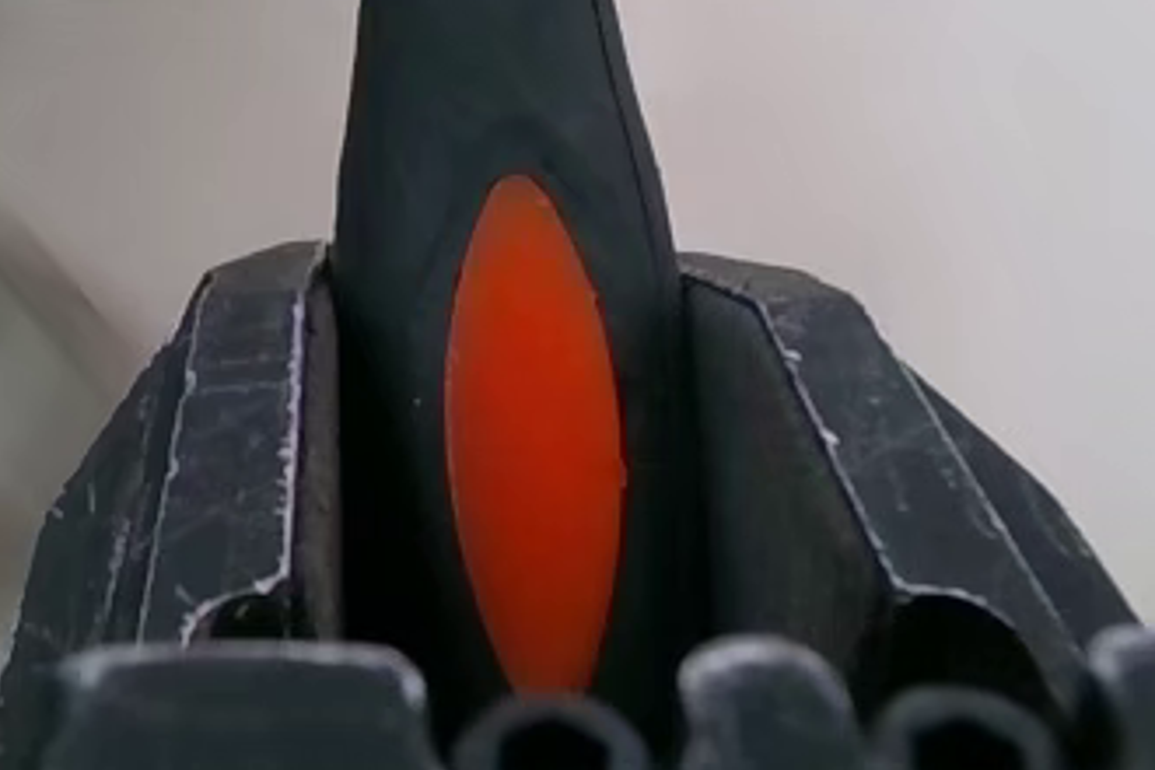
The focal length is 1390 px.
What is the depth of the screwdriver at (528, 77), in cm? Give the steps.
Actual size ≈ 1.8 cm
Endpoints: (350, 89), (629, 71)
Apparent size = √((629 - 350)² + (89 - 71)²) = 280 px
Depth = focal length × actual size / apparent size = 1390 × 1.8 / 280 = 8.9 cm
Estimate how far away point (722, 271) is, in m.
0.091
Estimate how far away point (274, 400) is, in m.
0.073
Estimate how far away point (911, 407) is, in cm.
7.0
